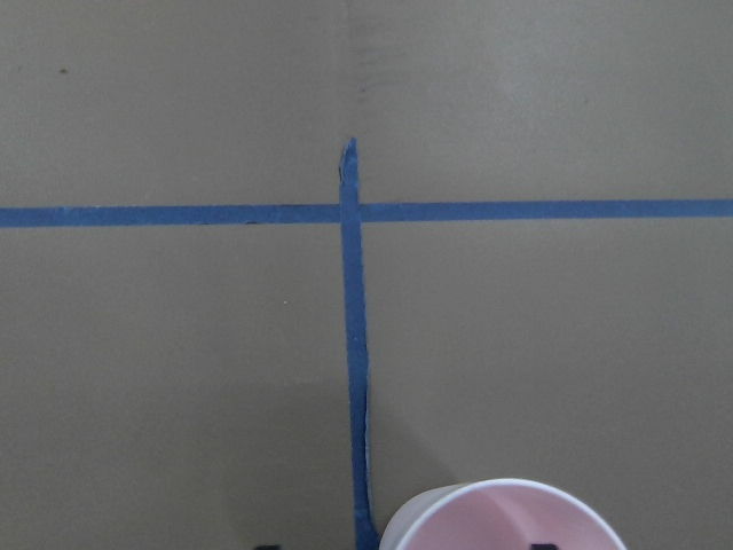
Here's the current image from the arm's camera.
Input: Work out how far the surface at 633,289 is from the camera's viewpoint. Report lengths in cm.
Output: 26.5
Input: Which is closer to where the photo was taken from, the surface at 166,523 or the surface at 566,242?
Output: surface at 166,523
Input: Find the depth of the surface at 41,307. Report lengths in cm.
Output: 24.1
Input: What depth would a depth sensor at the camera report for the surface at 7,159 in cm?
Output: 25.8
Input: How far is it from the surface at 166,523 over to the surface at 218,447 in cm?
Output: 3.6
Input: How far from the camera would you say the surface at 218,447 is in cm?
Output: 23.1
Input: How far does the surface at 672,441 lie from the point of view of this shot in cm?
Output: 24.6
